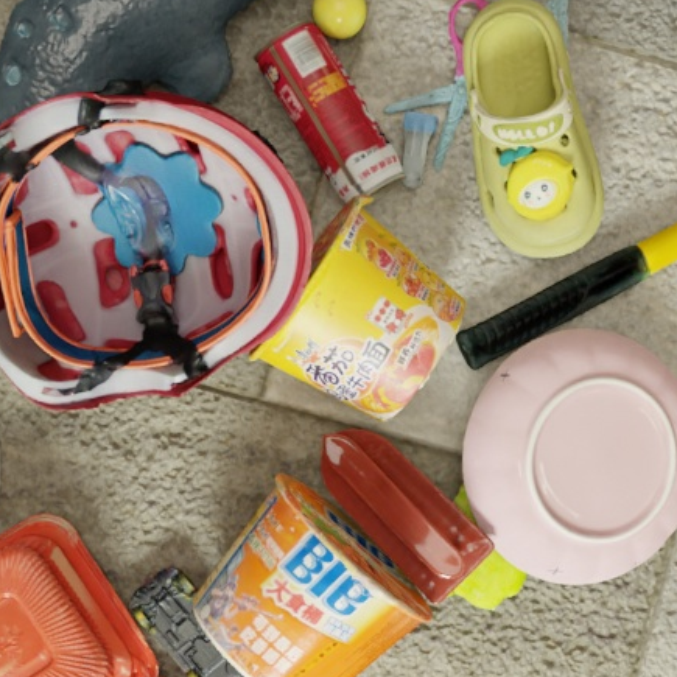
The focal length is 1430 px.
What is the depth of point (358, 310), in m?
0.967
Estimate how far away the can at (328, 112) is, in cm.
105.2
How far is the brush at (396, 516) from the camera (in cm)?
104.0
